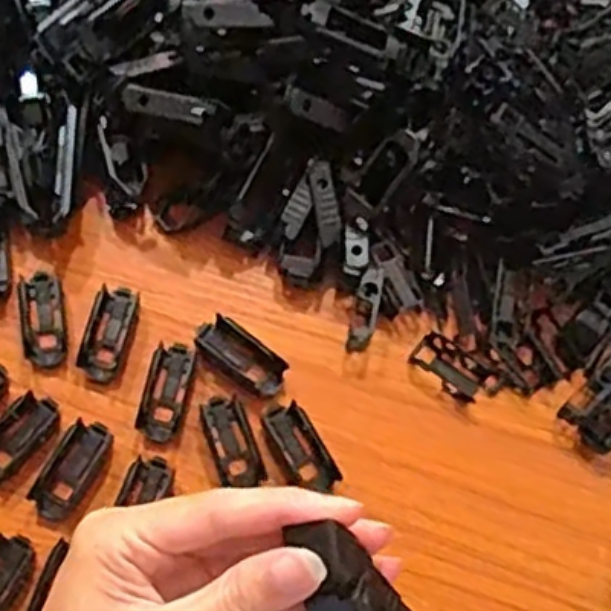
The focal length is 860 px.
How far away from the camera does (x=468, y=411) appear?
44.1 cm

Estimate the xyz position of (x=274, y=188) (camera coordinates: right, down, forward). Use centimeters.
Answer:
(-1.7, -6.0, 46.9)

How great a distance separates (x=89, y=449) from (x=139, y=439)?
0.082 ft

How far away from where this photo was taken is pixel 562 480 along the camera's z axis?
0.431 m

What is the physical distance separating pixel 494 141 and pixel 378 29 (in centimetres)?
7.9

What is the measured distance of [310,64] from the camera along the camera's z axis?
0.441m

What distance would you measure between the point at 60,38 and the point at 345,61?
148 mm

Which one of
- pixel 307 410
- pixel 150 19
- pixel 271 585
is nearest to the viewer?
pixel 271 585

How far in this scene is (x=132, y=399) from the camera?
0.420 metres

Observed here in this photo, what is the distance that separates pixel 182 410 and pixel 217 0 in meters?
0.200

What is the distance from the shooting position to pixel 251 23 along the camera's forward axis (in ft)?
1.430

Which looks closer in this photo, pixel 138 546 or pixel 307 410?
pixel 138 546

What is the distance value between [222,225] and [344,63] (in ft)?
0.328

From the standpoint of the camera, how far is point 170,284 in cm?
45.1

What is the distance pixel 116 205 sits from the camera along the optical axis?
45.6 centimetres

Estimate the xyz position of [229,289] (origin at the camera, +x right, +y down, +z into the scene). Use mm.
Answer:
(-40, -7, 453)

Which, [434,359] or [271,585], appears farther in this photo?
[434,359]

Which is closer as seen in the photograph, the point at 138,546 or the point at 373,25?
the point at 138,546

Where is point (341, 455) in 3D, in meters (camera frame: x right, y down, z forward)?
(0.017, 0.074, 0.416)

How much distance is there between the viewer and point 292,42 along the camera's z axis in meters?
0.438

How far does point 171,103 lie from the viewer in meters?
0.427

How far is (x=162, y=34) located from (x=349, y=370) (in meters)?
0.198

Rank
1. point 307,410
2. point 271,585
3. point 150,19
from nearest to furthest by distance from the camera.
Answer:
point 271,585 < point 307,410 < point 150,19
